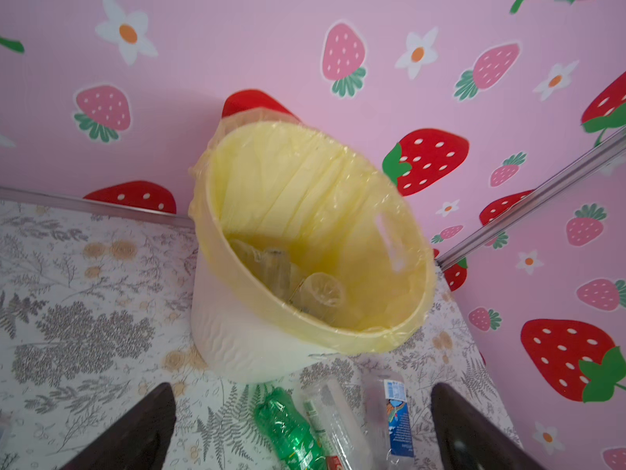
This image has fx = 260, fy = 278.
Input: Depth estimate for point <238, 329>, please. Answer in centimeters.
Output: Approximately 25.9 cm
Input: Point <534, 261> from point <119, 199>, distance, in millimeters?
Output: Approximately 994 mm
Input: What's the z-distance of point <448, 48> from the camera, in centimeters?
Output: Approximately 41.0 cm
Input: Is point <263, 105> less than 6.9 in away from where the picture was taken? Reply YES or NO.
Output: NO
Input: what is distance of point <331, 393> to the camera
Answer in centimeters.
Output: Approximately 41.9 cm
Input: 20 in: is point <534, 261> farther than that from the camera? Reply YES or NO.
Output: YES
